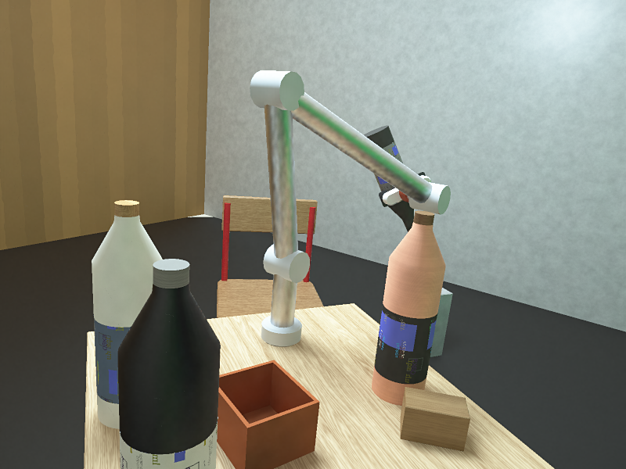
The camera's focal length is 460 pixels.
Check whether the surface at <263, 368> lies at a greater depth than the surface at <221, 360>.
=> nope
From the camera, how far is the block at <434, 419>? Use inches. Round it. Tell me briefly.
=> Roughly 26 inches from the viewpoint.
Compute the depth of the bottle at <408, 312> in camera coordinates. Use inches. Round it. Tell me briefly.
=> Estimated at 28 inches.
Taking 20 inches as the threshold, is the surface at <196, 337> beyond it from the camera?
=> nope
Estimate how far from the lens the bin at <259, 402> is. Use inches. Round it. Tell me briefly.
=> I'd say 28 inches.
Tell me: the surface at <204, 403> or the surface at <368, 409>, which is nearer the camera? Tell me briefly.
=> The surface at <204, 403> is closer to the camera.
